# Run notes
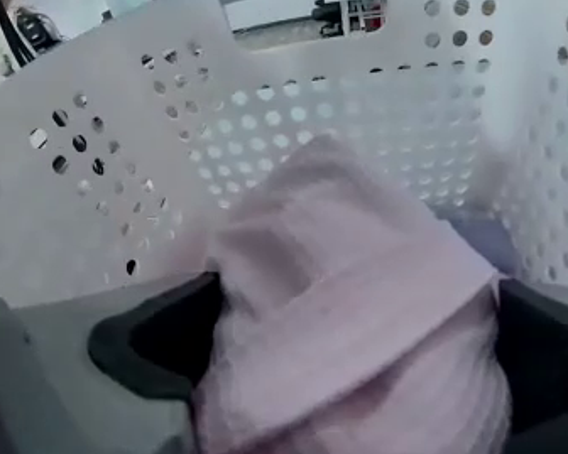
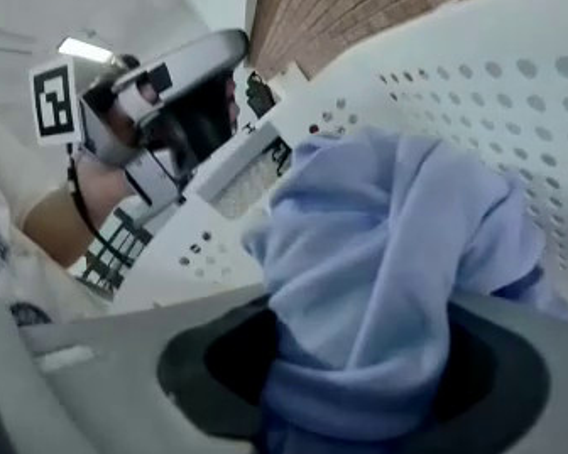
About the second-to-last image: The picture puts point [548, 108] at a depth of 72 millimeters.
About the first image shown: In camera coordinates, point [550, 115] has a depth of 72 millimeters.
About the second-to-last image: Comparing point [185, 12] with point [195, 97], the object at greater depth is point [195, 97].
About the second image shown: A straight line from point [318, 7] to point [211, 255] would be 1173 millimeters long.
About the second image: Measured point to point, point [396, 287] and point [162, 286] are 187 millimeters apart.
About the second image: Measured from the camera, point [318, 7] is 847 millimeters away.
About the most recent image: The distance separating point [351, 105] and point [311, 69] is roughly 1780 millimeters.
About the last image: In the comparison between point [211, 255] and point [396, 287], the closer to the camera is point [396, 287].
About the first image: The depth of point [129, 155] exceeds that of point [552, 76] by 78 millimeters.
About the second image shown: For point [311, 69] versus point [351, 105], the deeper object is point [311, 69].
